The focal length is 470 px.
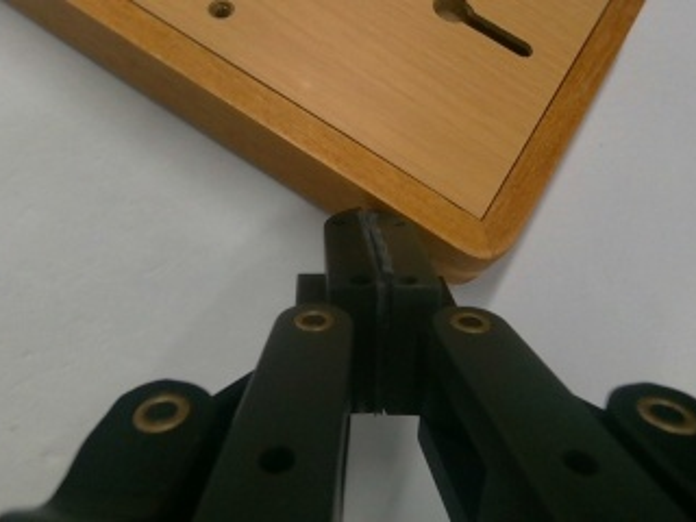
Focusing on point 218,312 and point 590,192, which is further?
point 590,192

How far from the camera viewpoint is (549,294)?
0.402ft

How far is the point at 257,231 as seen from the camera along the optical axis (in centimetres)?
11.6

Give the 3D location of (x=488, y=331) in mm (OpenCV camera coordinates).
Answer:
(21, 11, 73)

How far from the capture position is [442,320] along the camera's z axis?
0.247 feet

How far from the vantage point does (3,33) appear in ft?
0.410

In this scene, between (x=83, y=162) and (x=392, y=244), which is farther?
(x=83, y=162)

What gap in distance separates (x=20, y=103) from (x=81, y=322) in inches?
2.48

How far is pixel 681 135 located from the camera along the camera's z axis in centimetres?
15.3

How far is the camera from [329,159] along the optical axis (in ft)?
0.350

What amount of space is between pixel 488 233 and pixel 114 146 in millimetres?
95

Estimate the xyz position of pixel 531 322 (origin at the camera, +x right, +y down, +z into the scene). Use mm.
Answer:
(46, 15, 119)

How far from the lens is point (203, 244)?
0.112 meters

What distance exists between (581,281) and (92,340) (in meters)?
0.120

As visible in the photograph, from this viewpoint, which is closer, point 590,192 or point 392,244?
point 392,244

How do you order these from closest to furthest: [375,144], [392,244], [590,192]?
[392,244], [375,144], [590,192]

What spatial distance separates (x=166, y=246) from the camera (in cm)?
11.1

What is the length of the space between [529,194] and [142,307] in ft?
0.309

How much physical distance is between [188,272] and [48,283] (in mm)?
31

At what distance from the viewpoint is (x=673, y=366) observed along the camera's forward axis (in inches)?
4.85

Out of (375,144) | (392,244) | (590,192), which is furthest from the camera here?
(590,192)

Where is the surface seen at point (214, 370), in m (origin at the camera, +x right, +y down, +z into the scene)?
(-0.029, 0.024, 0.102)
